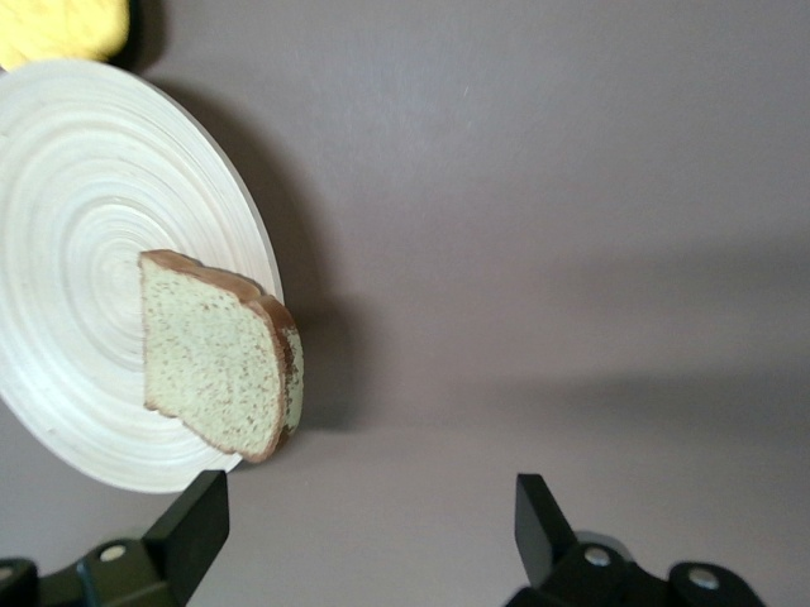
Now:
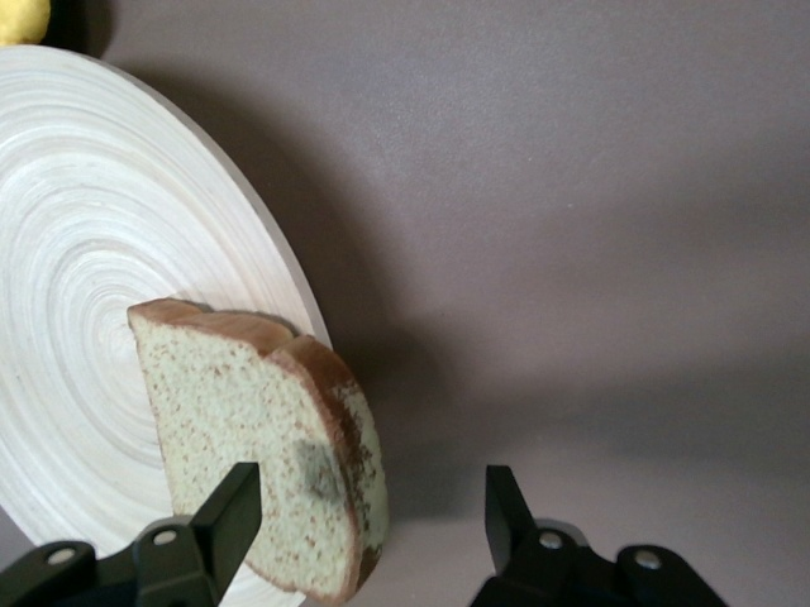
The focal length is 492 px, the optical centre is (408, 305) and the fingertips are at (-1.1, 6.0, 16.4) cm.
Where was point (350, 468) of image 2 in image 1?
[284, 376]
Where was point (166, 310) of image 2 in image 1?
[171, 259]
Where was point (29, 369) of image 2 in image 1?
[36, 280]
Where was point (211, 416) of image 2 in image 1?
[195, 336]
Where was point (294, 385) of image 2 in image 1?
[259, 323]
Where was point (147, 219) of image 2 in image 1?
[166, 193]
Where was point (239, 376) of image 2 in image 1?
[223, 312]
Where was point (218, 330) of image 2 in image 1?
[213, 282]
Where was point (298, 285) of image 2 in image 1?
[269, 260]
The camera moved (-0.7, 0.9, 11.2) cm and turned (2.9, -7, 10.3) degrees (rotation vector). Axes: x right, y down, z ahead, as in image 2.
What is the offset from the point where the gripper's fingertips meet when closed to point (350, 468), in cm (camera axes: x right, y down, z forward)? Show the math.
Match in image 1: (284, 376)
Lens distortion: small
Without the rotation = (284, 376) rotated by (-2.9, 7, -10.3) degrees = (362, 415)
Shift in y = 415 - 468 = -53 px
Pixels from centre = 415 - 305 = 110 px
Depth = (focal length * move down - pixels from centre * move ahead) / shift = (492 * 0.9 - 110 * 11.2) / (-53) = (442.8 - 1232) / (-53) = -789.2 / (-53) = 14.9 cm
Right of the camera = (x - centre x) * depth / focal length = (350 - 408) * 14.9 / 492 = -1.8 cm
Down from the camera = (y - centre y) * depth / focal length = (468 - 305) * 14.9 / 492 = 4.9 cm
From the fingertips = (right, down, depth) - fingertips = (-1.8, 4.9, 14.9) - (-1.1, 6.0, 16.4) = (-0.7, -1.1, -1.5) cm
Between the fingers? maybe
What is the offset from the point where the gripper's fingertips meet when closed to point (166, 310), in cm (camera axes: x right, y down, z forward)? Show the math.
Match in image 1: (171, 259)
Lens distortion: small
Without the rotation = (171, 259) rotated by (-2.9, 7, -10.3) degrees = (239, 321)
Shift in x = 239 - 166 = 73 px
Pixels from centre = 239 - 408 = -169 px
Depth = (focal length * move right - pixels from centre * move ahead) / shift = (492 * (-0.7) - (-169) * 11.2) / 73 = (-344.4 - (-1892.8)) / 73 = 1548.4 / 73 = 21.2 cm
Right of the camera = (x - centre x) * depth / focal length = (166 - 408) * 21.2 / 492 = -10.4 cm
Down from the camera = (y - centre y) * depth / focal length = (310 - 305) * 21.2 / 492 = 0.2 cm
From the fingertips = (right, down, depth) - fingertips = (-10.4, 0.2, 21.2) - (-1.1, 6.0, 16.4) = (-9.3, -5.8, 4.8) cm
Between the fingers? no
